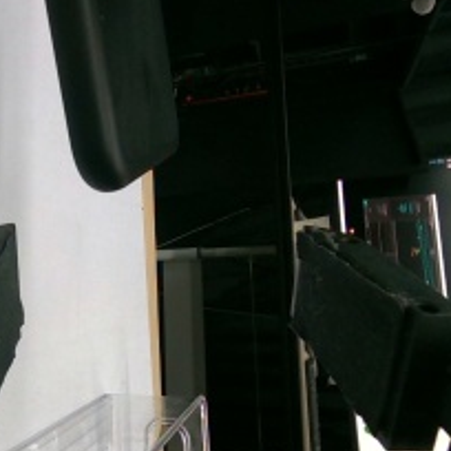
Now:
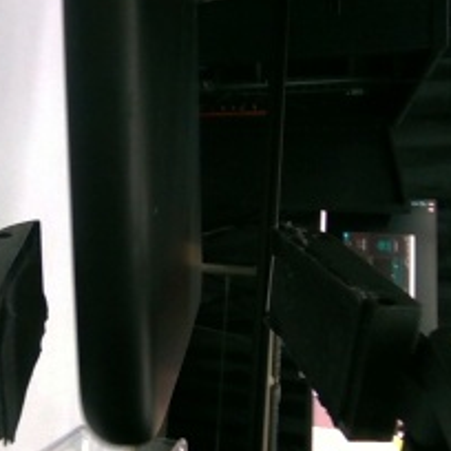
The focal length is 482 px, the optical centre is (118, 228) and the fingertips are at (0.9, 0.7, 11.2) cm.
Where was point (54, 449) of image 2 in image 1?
[80, 414]
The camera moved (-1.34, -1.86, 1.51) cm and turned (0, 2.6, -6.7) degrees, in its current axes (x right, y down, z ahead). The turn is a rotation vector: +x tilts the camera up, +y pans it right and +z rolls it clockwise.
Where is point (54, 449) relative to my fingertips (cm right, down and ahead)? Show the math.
Same point in image 1: (80, 414)
Lens distortion: small
Without the rotation = (80, 414) rotated by (0, -2.6, 6.7) degrees = (36, 408)
Parallax in y = 408 - 449 = -41 px
Pixels from centre = 408 - 228 = 180 px
Depth = (focal length × move down - pixels from centre × move ahead) / parallax = (482 × (-1.86) - 180 × 1.51) / (-41) = (-896.52 - 271.8) / (-41) = -1168.32 / (-41) = 28.5 cm
Right of the camera = (x - centre x) × depth / focal length = (54 - 118) × 28.5 / 482 = -3.8 cm
Down from the camera = (y - centre y) × depth / focal length = (449 - 228) × 28.5 / 482 = 13.1 cm
Offset = (right, down, depth) - fingertips = (-3.8, 13.1, 28.5) - (0.9, 0.7, 11.2) = (-4.7, 12.4, 17.3) cm
Between the fingers? no
